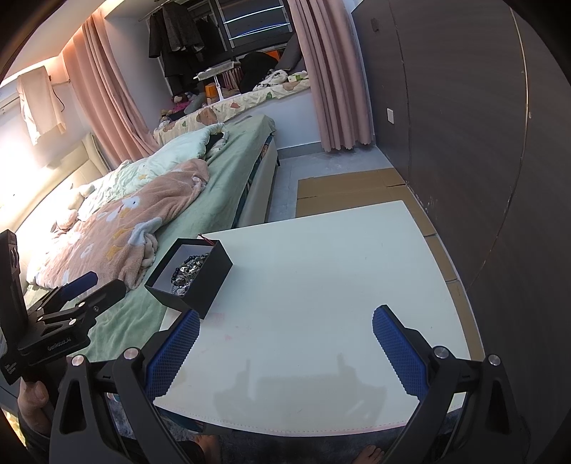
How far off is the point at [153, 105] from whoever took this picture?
172.0 cm

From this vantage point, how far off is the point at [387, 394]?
17.6 cm

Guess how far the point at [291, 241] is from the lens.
39.3 cm

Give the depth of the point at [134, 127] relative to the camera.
150.8 cm

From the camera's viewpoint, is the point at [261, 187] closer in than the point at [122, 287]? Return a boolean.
False

